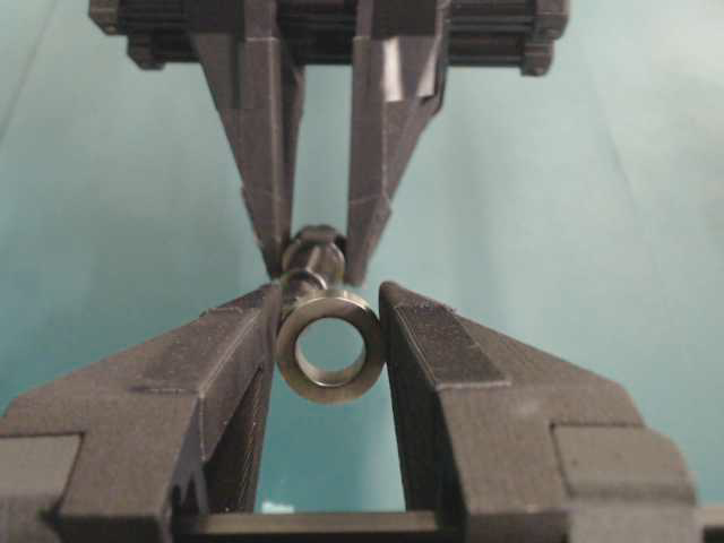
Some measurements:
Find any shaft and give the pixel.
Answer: (311,258)
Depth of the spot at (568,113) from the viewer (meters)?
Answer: 0.394 m
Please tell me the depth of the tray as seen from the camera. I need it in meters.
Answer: Not in view
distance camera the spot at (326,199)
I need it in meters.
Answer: 0.339 m
